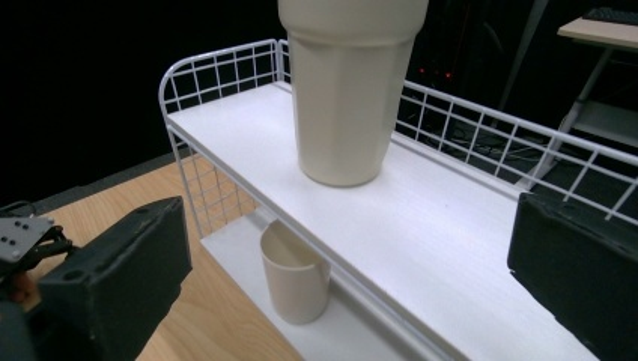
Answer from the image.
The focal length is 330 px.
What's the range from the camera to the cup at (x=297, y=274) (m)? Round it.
Roughly 0.29 m.

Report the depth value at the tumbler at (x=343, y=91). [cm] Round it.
It's 20 cm away.

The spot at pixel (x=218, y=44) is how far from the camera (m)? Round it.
1.17 m from the camera.

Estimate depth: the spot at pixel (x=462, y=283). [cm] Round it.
Around 18 cm.

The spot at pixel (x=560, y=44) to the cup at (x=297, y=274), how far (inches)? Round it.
~76 in

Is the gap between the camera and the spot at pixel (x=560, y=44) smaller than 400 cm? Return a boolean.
true

